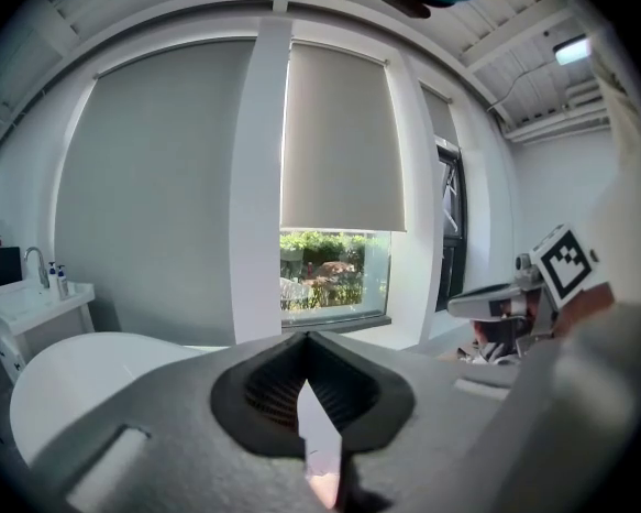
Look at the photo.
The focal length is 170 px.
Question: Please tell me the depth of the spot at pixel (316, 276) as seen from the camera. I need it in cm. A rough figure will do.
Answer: Roughly 109 centimetres

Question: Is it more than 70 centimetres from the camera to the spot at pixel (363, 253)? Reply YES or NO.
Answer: YES

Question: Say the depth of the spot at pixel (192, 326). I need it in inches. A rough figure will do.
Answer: Roughly 28 inches

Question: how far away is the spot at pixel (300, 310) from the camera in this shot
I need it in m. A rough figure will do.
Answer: Roughly 1.09 metres

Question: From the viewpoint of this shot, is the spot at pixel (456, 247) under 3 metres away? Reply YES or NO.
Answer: YES

